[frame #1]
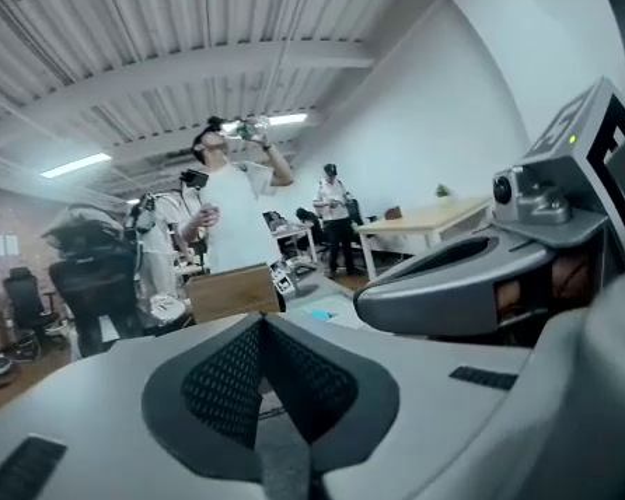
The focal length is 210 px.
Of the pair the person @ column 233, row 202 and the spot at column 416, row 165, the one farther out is the spot at column 416, row 165.
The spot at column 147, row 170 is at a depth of 3.43 m.
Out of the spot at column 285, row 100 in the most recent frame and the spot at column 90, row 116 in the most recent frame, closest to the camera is the spot at column 90, row 116 in the most recent frame.
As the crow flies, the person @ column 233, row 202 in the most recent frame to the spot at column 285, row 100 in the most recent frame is 3.21 m.
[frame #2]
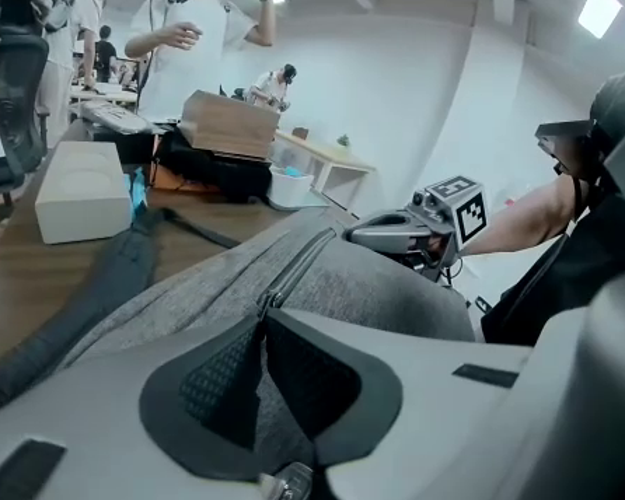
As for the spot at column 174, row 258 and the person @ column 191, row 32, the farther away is the person @ column 191, row 32.
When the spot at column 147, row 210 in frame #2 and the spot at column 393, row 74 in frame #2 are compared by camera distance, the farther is the spot at column 393, row 74 in frame #2.
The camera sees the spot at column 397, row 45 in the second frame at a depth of 1.85 m.
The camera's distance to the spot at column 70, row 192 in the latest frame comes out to 0.14 m.
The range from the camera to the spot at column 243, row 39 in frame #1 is 1.47 m.
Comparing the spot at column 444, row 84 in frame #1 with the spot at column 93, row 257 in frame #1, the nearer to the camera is the spot at column 93, row 257 in frame #1.
